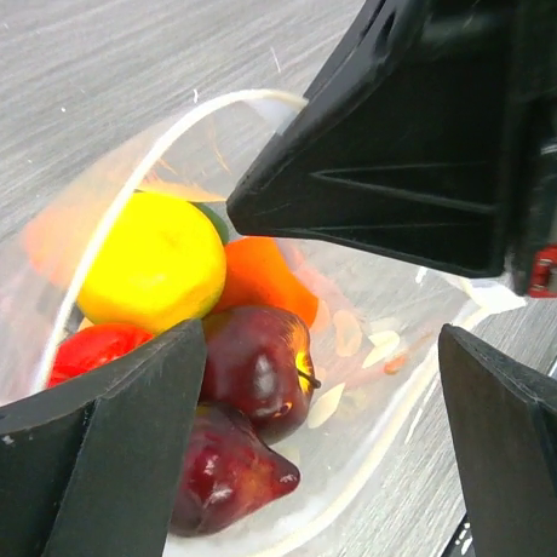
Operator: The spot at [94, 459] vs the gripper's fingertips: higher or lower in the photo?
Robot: lower
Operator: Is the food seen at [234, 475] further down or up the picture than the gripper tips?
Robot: down
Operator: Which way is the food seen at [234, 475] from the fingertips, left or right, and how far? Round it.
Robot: 3 cm left
